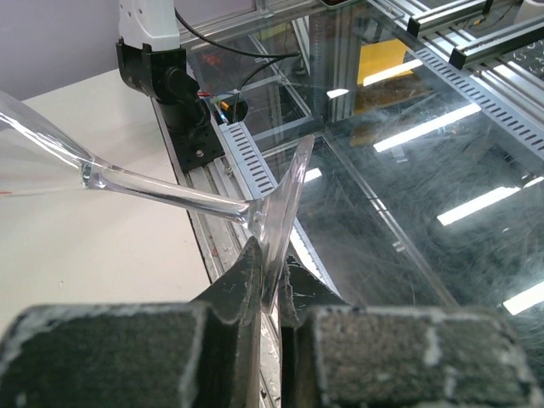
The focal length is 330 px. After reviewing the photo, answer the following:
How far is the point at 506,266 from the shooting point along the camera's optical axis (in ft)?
1.208

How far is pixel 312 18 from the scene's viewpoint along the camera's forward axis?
0.700 meters

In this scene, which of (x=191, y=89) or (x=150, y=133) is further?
(x=150, y=133)

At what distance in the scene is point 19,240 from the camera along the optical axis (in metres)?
0.460

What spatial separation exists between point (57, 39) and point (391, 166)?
0.684m

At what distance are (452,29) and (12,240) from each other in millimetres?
831

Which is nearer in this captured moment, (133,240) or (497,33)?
(133,240)

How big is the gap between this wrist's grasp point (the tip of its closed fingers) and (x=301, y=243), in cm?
26.5

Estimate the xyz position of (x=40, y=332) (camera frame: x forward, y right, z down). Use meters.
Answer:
(0.033, -0.023, 0.013)

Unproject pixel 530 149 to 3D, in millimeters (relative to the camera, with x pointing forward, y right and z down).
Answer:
(457, 358, -78)

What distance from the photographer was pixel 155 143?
0.541m

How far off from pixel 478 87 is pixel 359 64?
201mm

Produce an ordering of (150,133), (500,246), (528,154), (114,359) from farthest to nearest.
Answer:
(150,133) → (528,154) → (500,246) → (114,359)

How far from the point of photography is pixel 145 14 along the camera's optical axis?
1.252ft

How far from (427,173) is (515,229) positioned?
0.402 feet

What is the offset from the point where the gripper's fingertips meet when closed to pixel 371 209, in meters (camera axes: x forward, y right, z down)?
(0.276, 0.127, -0.012)

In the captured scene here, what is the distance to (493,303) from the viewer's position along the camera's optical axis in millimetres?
348

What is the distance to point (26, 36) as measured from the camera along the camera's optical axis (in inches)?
24.76

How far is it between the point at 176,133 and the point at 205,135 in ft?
0.154

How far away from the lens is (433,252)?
385 millimetres

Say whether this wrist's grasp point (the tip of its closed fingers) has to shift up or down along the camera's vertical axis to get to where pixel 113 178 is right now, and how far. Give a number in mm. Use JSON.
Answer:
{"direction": "up", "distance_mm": 29}

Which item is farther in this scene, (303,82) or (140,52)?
(303,82)

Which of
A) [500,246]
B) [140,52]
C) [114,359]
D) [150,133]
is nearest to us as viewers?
[114,359]

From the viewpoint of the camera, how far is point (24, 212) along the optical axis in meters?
0.489

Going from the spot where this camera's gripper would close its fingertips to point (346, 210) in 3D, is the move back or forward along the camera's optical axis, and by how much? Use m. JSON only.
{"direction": "forward", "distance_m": 0.280}

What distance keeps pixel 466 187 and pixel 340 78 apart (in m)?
0.283

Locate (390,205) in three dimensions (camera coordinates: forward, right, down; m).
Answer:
(0.426, 0.150, 0.001)
